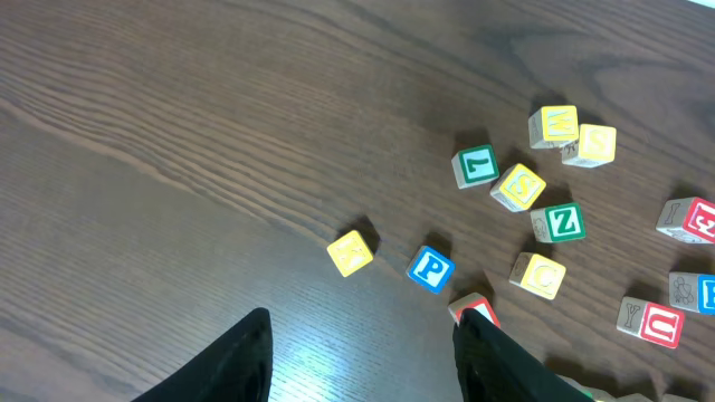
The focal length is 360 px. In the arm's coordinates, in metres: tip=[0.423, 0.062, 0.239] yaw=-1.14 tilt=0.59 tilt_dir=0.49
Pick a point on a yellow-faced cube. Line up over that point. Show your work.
Yellow-faced cube: at (351, 255)
Spot straight below the gripper: (368, 272)
Offset right in the picture ≈ -0.014 m
Offset up in the picture ≈ 0.016 m
Picture right, in the arm's axes = (cos(yaw), sin(yaw)) = (cos(-1.14), sin(-1.14)) = (0.418, -0.909)
Picture up, in the arm's axes = (-sin(yaw), cos(yaw)) = (0.909, 0.418)
Move = offset right × picture right + offset up × picture up = -0.014 × (0.418, -0.909) + 0.016 × (0.909, 0.418) = (0.009, 0.019) m
Goal = tip + move = (0.423, 0.062) + (0.009, 0.019) = (0.432, 0.081) m
Distance to move = √(0.009² + 0.019²) = 0.021 m
Already lined up (within 0.02 m)? 0.021 ≥ 0.02, so no
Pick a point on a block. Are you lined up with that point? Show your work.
Block: at (520, 185)
Spot straight below the gripper: (368, 272)
Offset right in the picture ≈ 0.130 m
Offset up in the picture ≈ 0.077 m
Picture right, in the arm's axes = (cos(yaw), sin(yaw)) = (cos(-1.14), sin(-1.14)) = (0.418, -0.909)
Picture up, in the arm's axes = (-sin(yaw), cos(yaw)) = (0.909, 0.418)
Move = offset right × picture right + offset up × picture up = 0.130 × (0.418, -0.909) + 0.077 × (0.909, 0.418) = (0.124, -0.086) m
Goal = tip + move = (0.423, 0.062) + (0.124, -0.086) = (0.547, -0.024) m
Distance to move = √(0.124² + (-0.086)²) = 0.151 m
Lined up (within 0.02 m)? 0.151 ≥ 0.02, so no
